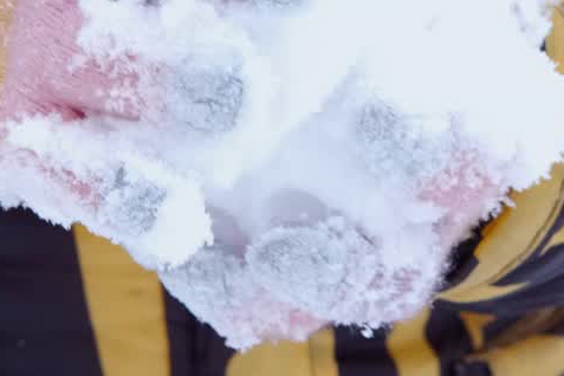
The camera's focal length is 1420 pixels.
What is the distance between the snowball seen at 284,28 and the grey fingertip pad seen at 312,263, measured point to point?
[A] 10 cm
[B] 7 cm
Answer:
B
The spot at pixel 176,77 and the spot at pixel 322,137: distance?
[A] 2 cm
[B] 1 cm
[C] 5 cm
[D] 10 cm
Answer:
C
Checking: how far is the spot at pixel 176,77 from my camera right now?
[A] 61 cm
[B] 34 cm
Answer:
B
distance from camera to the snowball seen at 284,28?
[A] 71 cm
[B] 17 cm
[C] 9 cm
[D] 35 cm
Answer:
D
